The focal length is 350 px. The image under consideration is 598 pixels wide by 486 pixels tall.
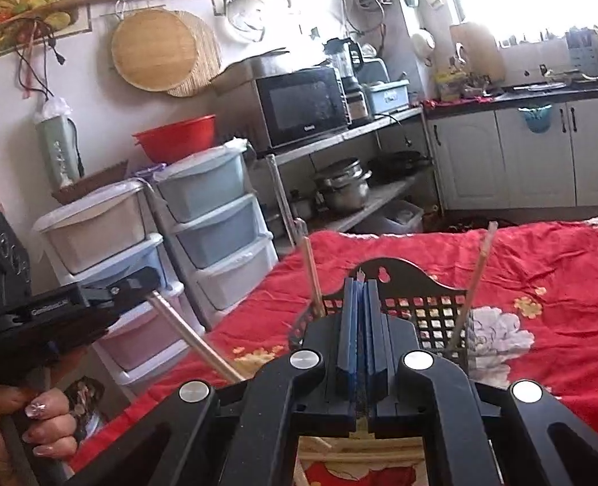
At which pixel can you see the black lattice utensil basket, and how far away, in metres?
[420,303], 0.339 metres

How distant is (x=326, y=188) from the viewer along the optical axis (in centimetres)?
150.9

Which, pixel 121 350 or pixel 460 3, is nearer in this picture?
pixel 121 350

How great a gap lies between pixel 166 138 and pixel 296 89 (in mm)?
514

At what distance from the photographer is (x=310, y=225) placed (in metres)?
1.509

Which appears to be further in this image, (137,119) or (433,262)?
(137,119)

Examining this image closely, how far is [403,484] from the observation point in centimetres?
25.4

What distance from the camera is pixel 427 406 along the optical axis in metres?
0.068

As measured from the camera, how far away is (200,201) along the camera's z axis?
1037 mm

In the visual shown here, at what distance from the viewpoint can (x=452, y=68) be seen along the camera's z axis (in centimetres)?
187.3

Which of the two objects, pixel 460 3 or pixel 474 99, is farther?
pixel 460 3

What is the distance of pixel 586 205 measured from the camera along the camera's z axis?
4.624 feet

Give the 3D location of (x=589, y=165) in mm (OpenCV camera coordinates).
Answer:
(1459, -364, 1303)

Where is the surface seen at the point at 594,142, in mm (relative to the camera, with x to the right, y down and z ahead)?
(1449, -470, 1228)

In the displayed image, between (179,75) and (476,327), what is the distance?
132.7 cm

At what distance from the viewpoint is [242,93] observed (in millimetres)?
1178

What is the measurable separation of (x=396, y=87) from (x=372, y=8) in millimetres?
671

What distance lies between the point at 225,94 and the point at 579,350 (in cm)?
135.0
